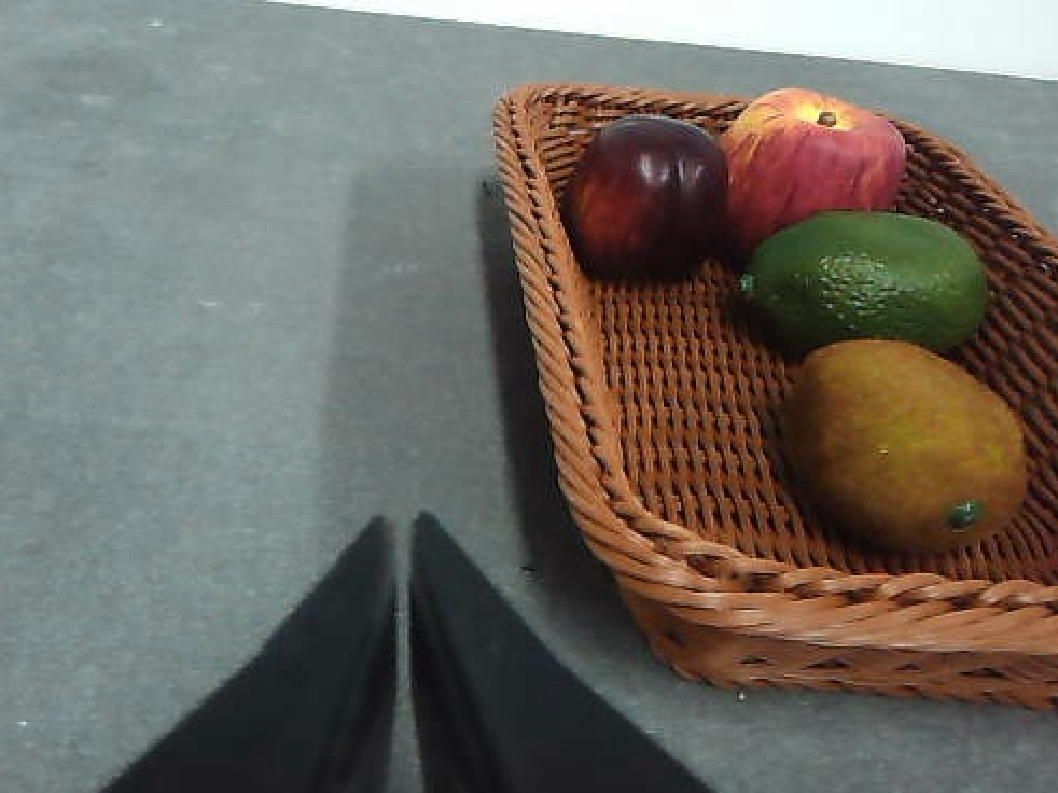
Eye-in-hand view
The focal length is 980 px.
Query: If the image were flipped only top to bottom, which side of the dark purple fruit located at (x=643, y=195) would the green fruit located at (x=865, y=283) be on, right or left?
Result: right
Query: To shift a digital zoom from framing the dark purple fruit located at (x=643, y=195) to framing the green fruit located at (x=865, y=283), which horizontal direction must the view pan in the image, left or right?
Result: right
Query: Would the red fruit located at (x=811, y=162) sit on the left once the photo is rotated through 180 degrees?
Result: yes
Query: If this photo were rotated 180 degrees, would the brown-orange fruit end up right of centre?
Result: no
